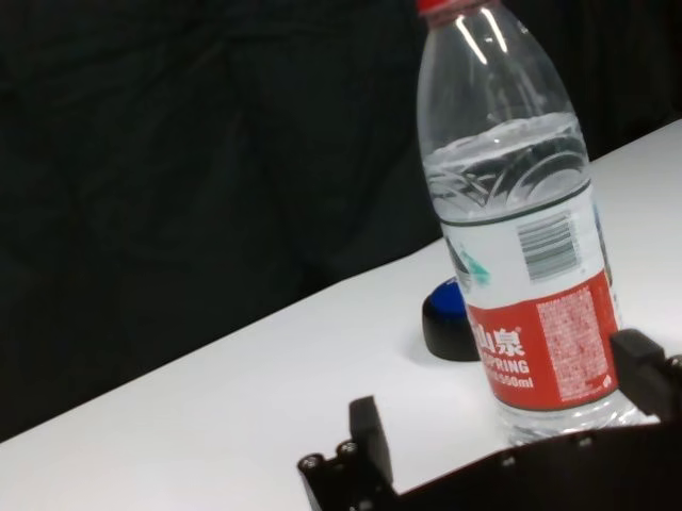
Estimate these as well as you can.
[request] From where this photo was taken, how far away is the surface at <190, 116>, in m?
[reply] About 0.556 metres.
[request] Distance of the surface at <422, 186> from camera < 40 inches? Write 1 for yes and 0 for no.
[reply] 1
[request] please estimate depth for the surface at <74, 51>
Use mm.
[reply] About 493 millimetres.
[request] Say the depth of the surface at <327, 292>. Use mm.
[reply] About 636 millimetres.
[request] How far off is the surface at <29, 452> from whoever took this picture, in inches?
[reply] About 20.0 inches.
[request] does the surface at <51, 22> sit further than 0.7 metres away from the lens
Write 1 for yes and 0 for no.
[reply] 0
